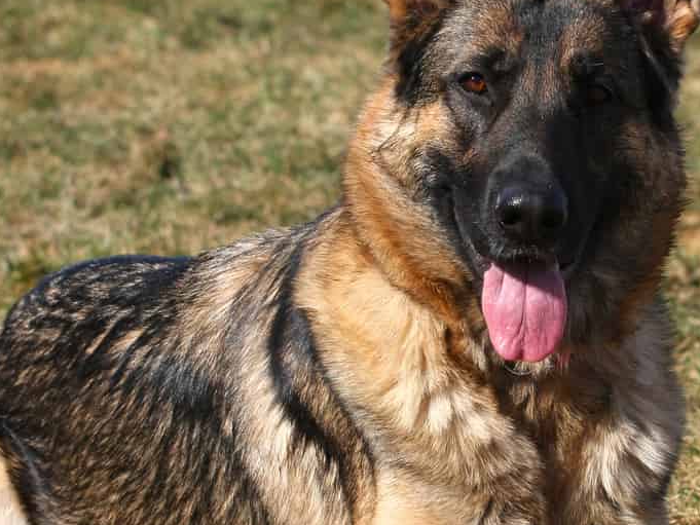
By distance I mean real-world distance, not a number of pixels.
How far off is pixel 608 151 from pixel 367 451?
0.98 metres

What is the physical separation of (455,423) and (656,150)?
2.90ft

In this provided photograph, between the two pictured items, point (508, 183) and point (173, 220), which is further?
point (173, 220)

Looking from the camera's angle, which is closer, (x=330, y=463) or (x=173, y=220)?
(x=330, y=463)

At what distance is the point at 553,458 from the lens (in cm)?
411

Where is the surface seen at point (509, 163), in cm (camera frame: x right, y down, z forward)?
(38, -24, 394)

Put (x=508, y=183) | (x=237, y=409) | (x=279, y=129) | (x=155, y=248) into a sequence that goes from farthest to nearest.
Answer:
(x=279, y=129) → (x=155, y=248) → (x=237, y=409) → (x=508, y=183)

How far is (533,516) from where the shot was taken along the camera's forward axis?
403 centimetres

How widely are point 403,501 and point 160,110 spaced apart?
281 inches

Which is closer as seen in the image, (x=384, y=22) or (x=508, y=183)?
(x=508, y=183)

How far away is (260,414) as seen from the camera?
4.62 meters

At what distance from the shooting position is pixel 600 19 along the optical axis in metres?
4.29

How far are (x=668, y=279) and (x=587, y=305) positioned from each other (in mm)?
3502

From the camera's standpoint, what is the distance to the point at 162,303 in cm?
515

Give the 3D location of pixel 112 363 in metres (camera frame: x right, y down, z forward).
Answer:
(-0.72, 0.31, 5.09)

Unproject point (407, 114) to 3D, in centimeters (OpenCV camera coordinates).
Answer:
(15, -39, 430)

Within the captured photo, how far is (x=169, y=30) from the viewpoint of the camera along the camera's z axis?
12.9m

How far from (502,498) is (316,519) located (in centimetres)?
68

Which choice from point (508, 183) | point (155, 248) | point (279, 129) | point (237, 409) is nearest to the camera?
point (508, 183)

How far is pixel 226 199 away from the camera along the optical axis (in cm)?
905

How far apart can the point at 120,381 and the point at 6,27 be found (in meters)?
8.44

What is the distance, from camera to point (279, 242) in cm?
501

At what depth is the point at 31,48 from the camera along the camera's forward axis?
12.5 m
